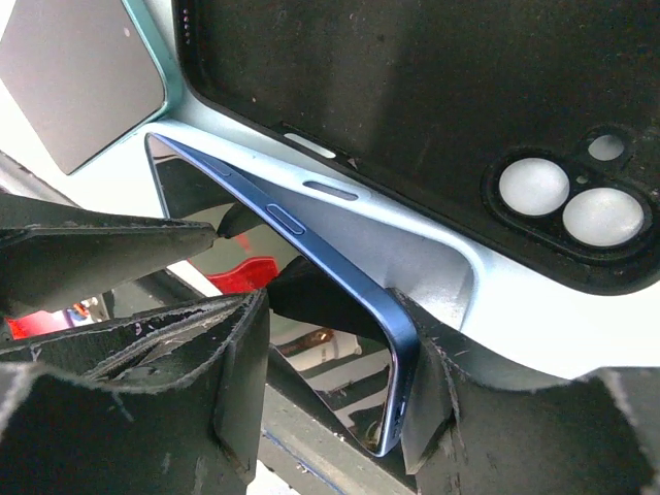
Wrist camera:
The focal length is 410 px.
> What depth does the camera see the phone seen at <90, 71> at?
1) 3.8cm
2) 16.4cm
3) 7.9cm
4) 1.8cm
2
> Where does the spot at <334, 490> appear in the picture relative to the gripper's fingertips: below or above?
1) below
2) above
1
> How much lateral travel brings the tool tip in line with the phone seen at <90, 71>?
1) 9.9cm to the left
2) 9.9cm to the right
1
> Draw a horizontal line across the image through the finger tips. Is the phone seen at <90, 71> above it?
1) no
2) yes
2
